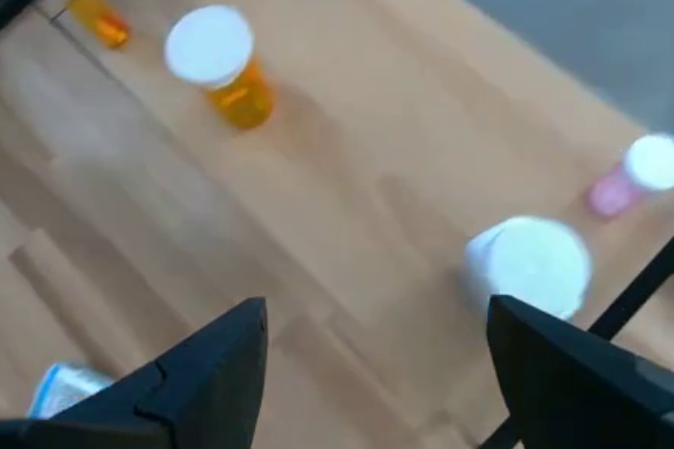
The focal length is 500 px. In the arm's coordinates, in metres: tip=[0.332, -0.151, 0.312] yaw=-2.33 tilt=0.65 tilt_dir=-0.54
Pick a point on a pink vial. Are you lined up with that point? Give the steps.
Pink vial: at (653, 170)
Going straight down, the gripper lands at: (409, 349)
Gap right in the image ≈ 0.112 m
Gap up in the image ≈ 0.075 m
Image right, in the arm's axes = (cos(yaw), sin(yaw)) = (cos(-2.33), sin(-2.33)) = (-0.688, -0.725)
Image up, in the arm's axes = (-sin(yaw), cos(yaw)) = (0.725, -0.688)
Move = gap right · image right + gap up · image up = 0.112 · (-0.688, -0.725) + 0.075 · (0.725, -0.688) = (-0.023, -0.133) m
Goal = tip + move = (0.332, -0.151) + (-0.023, -0.133) = (0.309, -0.284) m
Length of the move = √((-0.023)² + (-0.133)²) = 0.135 m
Lined up (within 0.02 m)? 0.135 ≥ 0.02, so no
